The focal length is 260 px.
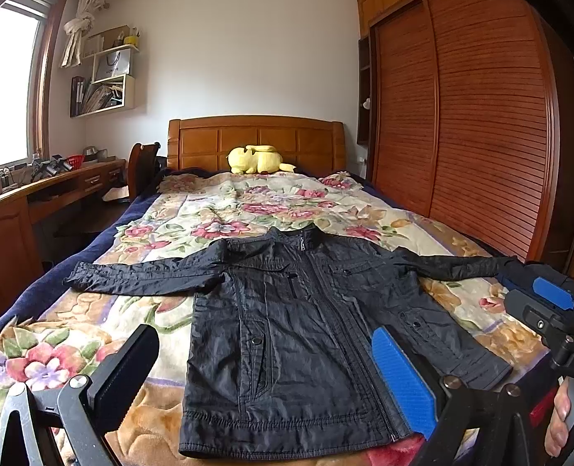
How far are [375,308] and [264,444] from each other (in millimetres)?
347

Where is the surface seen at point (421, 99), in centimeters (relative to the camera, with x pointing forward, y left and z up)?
(113.1, -74.7, 74.9)

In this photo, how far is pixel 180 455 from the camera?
0.165 metres

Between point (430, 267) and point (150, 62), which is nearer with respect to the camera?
point (430, 267)

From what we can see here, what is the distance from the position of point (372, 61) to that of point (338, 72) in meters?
0.313

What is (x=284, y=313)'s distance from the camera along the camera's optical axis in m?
0.432

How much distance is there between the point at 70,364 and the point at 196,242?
0.522 m

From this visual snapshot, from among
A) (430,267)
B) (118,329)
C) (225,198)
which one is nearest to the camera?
(118,329)

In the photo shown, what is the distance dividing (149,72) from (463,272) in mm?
2241

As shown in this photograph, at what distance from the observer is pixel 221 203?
1.205 metres

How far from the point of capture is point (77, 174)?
43.64 inches

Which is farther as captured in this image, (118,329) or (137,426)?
(118,329)

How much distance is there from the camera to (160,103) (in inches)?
63.77

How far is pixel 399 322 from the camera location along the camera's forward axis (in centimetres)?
42.6

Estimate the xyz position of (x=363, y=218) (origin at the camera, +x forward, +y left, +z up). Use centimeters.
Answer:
(100.5, -31.1, 6.1)

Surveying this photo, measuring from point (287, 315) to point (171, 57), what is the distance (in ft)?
6.707

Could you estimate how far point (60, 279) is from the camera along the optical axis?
1.483ft

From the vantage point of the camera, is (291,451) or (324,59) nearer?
(291,451)

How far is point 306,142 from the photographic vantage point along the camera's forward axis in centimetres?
189.0

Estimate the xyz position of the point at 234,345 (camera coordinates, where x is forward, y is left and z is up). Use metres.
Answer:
(0.350, 0.077, -0.168)

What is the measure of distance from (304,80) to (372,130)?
0.650m

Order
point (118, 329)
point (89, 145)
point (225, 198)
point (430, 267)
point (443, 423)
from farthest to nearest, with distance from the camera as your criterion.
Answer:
point (89, 145) → point (225, 198) → point (430, 267) → point (118, 329) → point (443, 423)

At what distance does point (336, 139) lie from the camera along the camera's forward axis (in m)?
1.934
